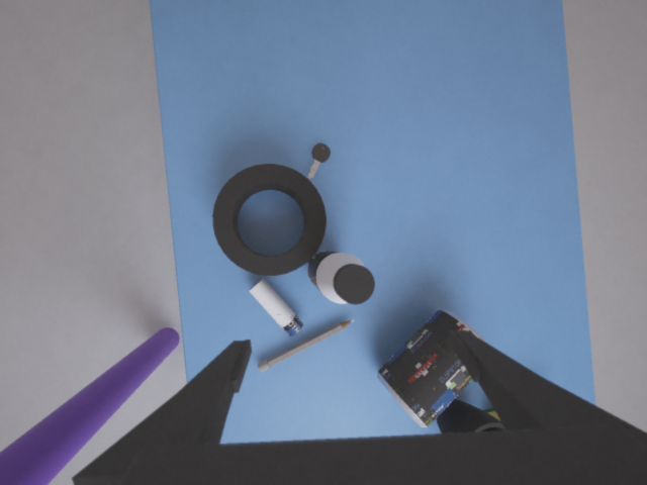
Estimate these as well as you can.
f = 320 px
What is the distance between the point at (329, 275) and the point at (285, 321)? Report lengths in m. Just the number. 0.117
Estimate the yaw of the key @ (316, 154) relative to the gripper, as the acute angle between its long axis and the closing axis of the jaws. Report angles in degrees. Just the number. 71
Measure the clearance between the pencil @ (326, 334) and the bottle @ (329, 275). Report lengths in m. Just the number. 0.042
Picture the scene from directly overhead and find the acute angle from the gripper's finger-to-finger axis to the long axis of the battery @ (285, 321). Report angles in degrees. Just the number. 52
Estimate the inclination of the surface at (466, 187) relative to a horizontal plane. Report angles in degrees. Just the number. 0
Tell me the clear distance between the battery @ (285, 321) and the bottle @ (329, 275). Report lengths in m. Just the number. 0.038
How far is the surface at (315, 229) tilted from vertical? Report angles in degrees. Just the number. 90
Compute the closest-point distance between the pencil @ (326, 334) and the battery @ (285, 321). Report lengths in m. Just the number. 0.014
